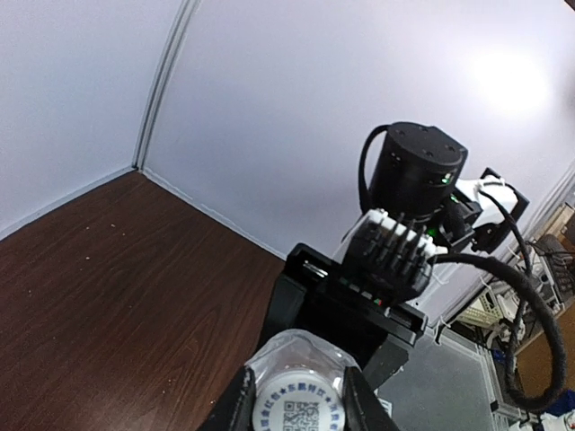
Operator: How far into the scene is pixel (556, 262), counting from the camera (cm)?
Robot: 57.0 cm
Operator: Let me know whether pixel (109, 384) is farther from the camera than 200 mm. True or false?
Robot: True
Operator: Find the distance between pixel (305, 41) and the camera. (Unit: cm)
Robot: 58.3 cm
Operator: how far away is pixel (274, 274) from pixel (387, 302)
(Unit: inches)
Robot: 21.7 in
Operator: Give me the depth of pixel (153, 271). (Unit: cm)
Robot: 54.1 cm
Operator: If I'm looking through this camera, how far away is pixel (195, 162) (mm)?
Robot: 774 mm
